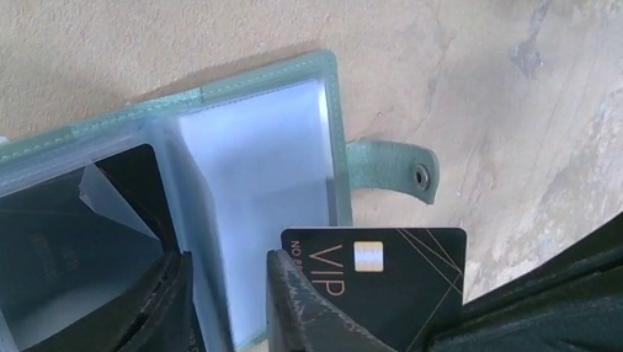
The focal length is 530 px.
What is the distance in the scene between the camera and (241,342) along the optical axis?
199 millimetres

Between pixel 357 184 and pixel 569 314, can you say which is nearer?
pixel 569 314

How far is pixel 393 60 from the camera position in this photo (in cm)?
23.5

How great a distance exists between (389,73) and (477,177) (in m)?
0.10

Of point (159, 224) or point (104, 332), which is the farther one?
point (159, 224)

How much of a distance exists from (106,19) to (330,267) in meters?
0.10

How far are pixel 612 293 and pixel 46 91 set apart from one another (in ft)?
0.54

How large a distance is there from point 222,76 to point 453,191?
15.5cm

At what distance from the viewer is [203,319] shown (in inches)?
6.92

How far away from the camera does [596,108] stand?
0.38 meters

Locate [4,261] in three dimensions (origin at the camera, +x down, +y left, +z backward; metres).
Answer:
(0.022, 0.080, -0.130)

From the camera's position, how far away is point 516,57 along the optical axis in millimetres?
298

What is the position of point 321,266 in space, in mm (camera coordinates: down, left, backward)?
(28, -3, -163)

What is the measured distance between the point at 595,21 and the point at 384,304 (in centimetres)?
27.5

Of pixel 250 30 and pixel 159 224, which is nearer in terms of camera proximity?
pixel 159 224

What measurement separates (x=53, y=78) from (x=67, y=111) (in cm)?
1.0

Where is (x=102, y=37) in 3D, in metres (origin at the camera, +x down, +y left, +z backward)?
(-0.041, 0.062, -0.150)

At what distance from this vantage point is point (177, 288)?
4.42 inches

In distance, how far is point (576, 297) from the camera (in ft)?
0.50

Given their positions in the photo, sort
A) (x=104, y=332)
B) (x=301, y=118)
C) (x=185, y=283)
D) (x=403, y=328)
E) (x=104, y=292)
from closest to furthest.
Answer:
1. (x=104, y=332)
2. (x=185, y=283)
3. (x=104, y=292)
4. (x=403, y=328)
5. (x=301, y=118)

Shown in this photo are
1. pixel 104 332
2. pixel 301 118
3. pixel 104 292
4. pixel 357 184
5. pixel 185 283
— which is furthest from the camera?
pixel 357 184

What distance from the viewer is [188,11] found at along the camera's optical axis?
0.548 ft

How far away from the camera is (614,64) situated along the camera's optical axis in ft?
1.25
